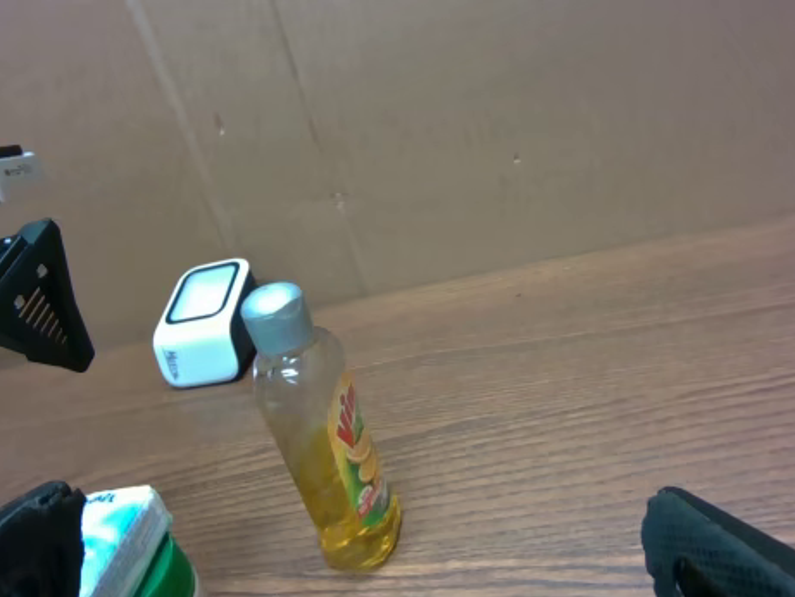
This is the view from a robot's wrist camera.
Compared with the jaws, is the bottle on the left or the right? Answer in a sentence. Relative to the gripper, the bottle is on the left.
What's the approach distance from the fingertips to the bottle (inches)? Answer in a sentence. The approach-axis offset between the TCP and the bottle is 6.3 in.
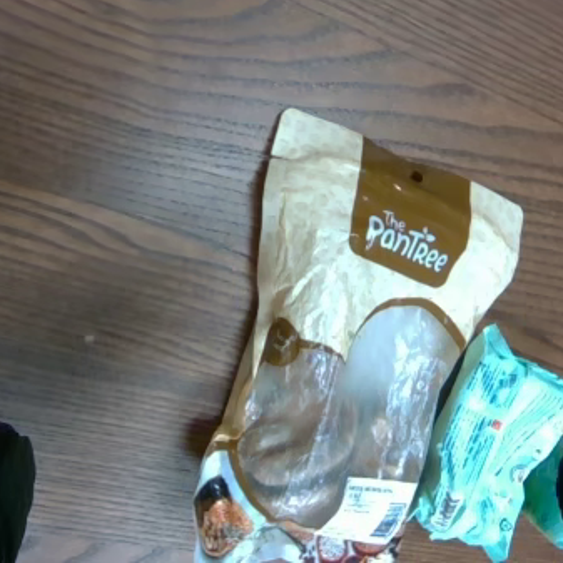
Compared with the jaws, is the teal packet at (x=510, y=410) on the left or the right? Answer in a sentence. Relative to the gripper, the teal packet at (x=510, y=410) is on the right.
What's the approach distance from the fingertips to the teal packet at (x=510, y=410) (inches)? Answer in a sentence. The approach-axis offset between the TCP and the teal packet at (x=510, y=410) is 6.3 in.
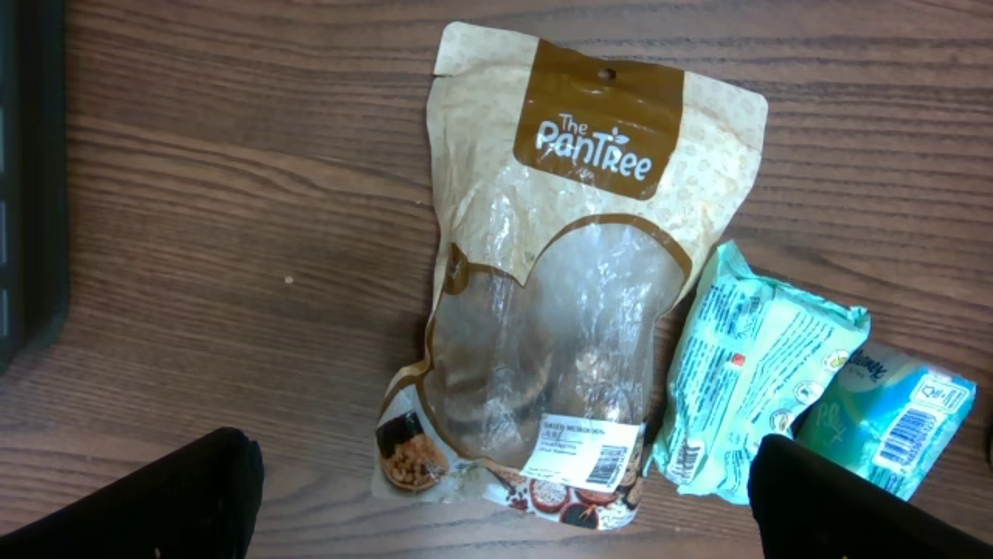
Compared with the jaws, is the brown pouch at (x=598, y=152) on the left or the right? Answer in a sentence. Relative to the gripper, the brown pouch is on the right.
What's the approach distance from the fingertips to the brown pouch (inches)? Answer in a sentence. The approach-axis offset between the TCP and the brown pouch is 5.8 in.
